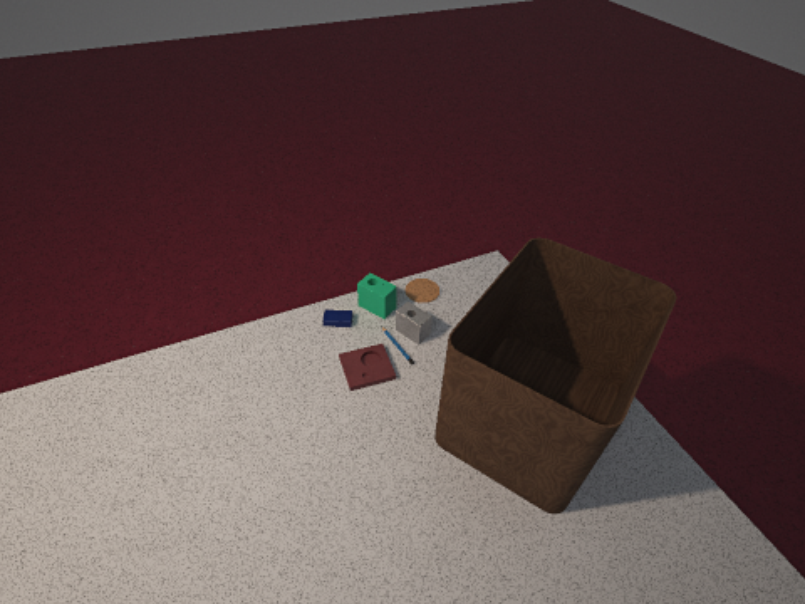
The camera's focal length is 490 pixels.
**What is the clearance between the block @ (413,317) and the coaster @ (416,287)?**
0.065m

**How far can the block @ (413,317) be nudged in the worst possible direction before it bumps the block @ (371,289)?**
0.040m

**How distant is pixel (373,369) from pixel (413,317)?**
0.144m

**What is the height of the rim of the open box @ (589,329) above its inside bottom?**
0.277m

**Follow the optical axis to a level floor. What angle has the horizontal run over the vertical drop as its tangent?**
46°

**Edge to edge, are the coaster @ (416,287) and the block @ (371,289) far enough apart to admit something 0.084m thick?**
no

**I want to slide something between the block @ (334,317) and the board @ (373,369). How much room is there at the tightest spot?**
0.078m

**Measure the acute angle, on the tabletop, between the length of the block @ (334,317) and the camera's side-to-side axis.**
2°

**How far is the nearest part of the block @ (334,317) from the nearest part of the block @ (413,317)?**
0.102m

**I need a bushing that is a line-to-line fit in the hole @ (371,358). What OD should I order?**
0.044m

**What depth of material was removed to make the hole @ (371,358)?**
0.009m

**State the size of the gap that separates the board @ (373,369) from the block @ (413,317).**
0.058m

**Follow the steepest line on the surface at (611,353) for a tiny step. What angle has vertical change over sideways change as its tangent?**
90°

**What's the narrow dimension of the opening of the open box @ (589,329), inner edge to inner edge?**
0.259m

